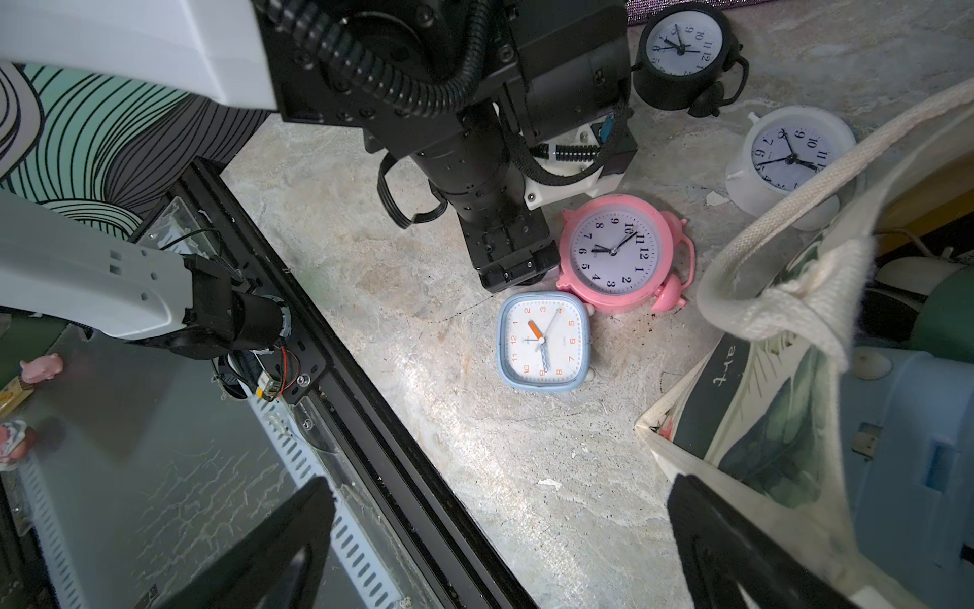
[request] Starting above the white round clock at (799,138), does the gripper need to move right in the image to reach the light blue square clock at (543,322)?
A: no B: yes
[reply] A
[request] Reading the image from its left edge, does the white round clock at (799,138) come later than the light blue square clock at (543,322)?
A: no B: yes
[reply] B
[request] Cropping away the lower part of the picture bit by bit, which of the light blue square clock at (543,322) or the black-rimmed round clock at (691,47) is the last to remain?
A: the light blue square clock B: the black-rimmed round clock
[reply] B
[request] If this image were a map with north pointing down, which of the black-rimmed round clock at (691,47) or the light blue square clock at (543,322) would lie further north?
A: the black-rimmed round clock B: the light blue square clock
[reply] B
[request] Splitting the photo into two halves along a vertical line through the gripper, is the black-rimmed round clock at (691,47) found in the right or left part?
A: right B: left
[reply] A
